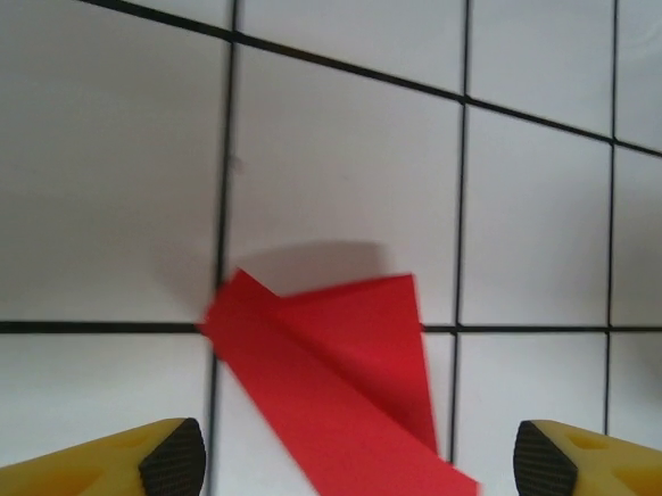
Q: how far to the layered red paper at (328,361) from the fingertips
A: 0.071 m.
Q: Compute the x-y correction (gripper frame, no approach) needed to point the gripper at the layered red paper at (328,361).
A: Left by 0.011 m, down by 0.029 m.
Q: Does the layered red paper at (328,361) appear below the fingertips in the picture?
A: No.
